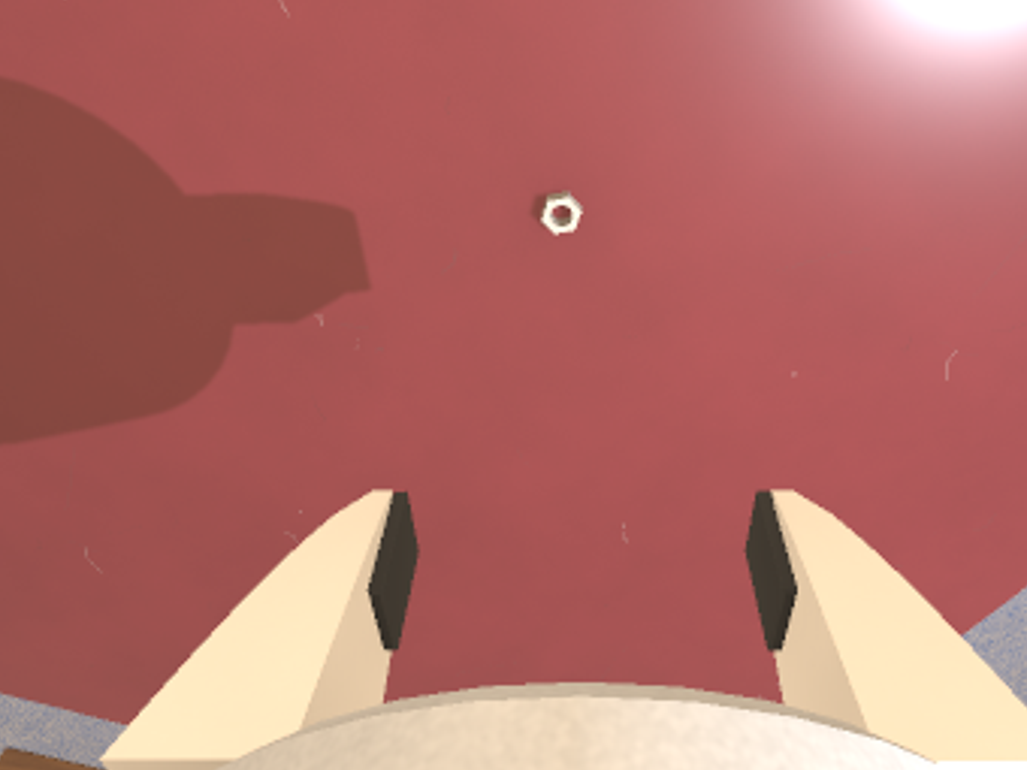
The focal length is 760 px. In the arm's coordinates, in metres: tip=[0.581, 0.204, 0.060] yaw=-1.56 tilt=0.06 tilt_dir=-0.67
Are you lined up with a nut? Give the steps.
Nut: at (554, 221)
Going straight down, the gripper lands at: (564, 217)
Offset right in the image ≈ -0.003 m
Offset up in the image ≈ 0.000 m
Image right, in the arm's axes = (cos(yaw), sin(yaw)) = (cos(-1.56), sin(-1.56)) = (0.011, -1.000)
Image up, in the arm's axes = (-sin(yaw), cos(yaw)) = (1.000, 0.011)
Move = offset right * image right + offset up * image up = -0.003 * (0.011, -1.000) + 0.000 * (1.000, 0.011) = (0.000, 0.003) m
Target = tip + move = (0.581, 0.204) + (0.000, 0.003) = (0.581, 0.207) m
Length of the move = sqrt(0.000^2 + 0.003^2) = 0.003 m
Lined up (within 0.02 m)? 0.003 < 0.02, so yes
